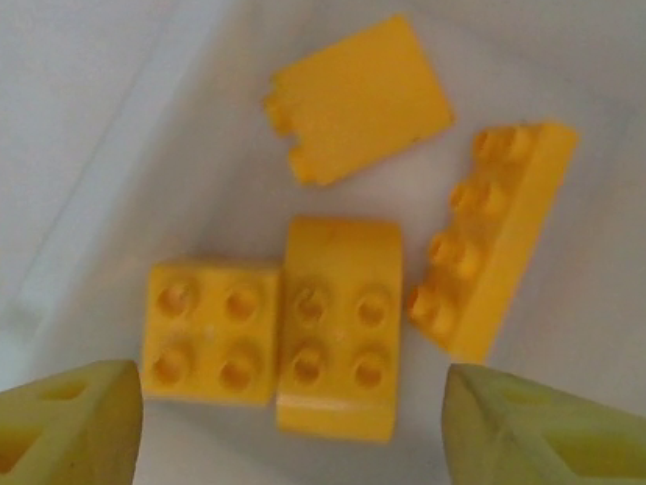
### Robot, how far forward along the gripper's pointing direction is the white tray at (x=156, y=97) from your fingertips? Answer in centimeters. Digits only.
3.8

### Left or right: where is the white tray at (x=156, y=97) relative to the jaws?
left

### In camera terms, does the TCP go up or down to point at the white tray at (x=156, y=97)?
up

